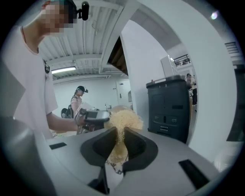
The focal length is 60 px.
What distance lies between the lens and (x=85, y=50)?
51.49 inches

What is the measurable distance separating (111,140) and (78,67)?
120.26 inches

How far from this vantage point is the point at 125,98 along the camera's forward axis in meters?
3.792

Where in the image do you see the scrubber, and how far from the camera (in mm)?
(123,120), 107 mm

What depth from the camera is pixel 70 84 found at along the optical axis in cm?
254.9

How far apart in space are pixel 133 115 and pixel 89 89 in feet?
11.153

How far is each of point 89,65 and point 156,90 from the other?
2.703 metres

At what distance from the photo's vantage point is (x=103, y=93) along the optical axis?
324.9cm

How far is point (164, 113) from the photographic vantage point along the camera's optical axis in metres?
0.577

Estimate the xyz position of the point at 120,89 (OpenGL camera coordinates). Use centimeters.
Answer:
(-3.8, 58.6, -366.1)

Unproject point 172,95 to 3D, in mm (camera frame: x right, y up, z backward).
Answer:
(535, 40, -483)

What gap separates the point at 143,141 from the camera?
0.196ft

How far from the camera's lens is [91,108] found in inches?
8.55

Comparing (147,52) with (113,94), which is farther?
(113,94)

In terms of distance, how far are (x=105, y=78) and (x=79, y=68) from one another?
1.556 m

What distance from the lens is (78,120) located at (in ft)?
0.574

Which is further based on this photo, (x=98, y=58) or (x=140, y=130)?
(x=98, y=58)

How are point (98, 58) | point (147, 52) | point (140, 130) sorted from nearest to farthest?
point (140, 130), point (147, 52), point (98, 58)
